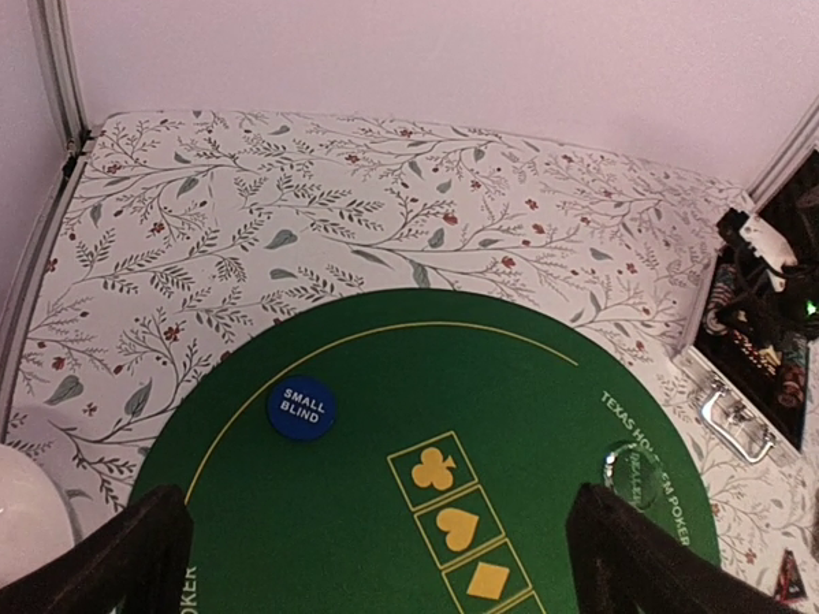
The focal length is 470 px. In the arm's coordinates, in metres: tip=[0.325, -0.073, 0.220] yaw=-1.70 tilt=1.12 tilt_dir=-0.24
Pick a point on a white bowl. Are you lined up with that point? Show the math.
White bowl: at (6, 514)
Going straight down, the gripper lands at: (310, 562)
Offset right in the image: about -0.201 m
Offset up in the image: about -0.008 m, after correcting for the viewing angle (in raw pixels, the point is above the landing spot)
Image right, in the arm's axes = (cos(yaw), sin(yaw)) = (cos(-1.70), sin(-1.70)) = (-0.129, -0.992)
Image up, in the arm's axes = (-sin(yaw), cos(yaw)) = (0.992, -0.129)
Move = offset right * image right + offset up * image up = -0.201 * (-0.129, -0.992) + (-0.008) * (0.992, -0.129) = (0.018, 0.200) m
Target = tip + move = (0.325, -0.073) + (0.018, 0.200) = (0.343, 0.127) m
Distance to move = sqrt(0.018^2 + 0.200^2) = 0.201 m
Lined up (within 0.02 m)? 0.201 >= 0.02, so no
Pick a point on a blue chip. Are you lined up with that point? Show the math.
Blue chip: at (301, 405)
Going straight down, the gripper lands at: (310, 562)
Offset right in the image: about -0.012 m
Offset up in the image: about 0.109 m
Image right, in the arm's axes = (cos(yaw), sin(yaw)) = (cos(-1.70), sin(-1.70)) = (-0.129, -0.992)
Image up, in the arm's axes = (-sin(yaw), cos(yaw)) = (0.992, -0.129)
Move = offset right * image right + offset up * image up = -0.012 * (-0.129, -0.992) + 0.109 * (0.992, -0.129) = (0.110, -0.002) m
Target = tip + move = (0.325, -0.073) + (0.110, -0.002) = (0.435, -0.075) m
Distance to move = sqrt(0.110^2 + (-0.002)^2) = 0.110 m
Lined up (within 0.02 m)? 0.110 >= 0.02, so no
